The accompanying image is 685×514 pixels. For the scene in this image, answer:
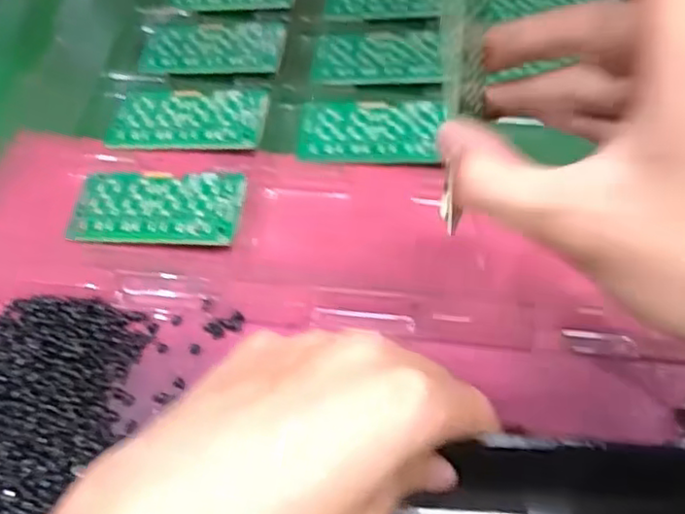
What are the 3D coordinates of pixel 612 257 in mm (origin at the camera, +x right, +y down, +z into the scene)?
(73, 0, 185)

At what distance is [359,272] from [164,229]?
0.347 ft

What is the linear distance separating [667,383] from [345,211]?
17.3 cm

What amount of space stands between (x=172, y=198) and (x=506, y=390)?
19.8 centimetres

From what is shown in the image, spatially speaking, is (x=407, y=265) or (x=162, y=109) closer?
(x=407, y=265)

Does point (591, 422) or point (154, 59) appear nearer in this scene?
point (591, 422)

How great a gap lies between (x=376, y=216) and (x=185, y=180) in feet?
0.35

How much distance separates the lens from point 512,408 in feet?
0.99

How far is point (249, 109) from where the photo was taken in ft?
1.31

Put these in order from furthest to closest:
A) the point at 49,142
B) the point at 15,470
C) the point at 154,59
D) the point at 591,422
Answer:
the point at 154,59 > the point at 49,142 > the point at 591,422 > the point at 15,470

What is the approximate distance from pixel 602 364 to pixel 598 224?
152 millimetres

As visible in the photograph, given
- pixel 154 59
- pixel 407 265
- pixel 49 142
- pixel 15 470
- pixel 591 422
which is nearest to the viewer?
pixel 15 470

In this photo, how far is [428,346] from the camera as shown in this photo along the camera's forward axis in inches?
12.40

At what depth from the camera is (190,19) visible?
0.45m

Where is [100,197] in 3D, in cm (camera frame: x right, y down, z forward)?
(-13.5, -3.3, 36.4)

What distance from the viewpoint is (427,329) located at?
1.061 ft

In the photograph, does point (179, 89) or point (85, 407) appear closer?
point (85, 407)

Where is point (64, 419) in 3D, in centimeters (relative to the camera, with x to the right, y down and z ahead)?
(-12.3, 7.2, 29.1)

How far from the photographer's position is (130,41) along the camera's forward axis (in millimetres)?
447

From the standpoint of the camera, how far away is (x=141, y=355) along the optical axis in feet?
1.04

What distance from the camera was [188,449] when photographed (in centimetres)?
19.7

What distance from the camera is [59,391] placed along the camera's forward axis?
0.974ft

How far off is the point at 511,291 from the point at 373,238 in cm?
7.4
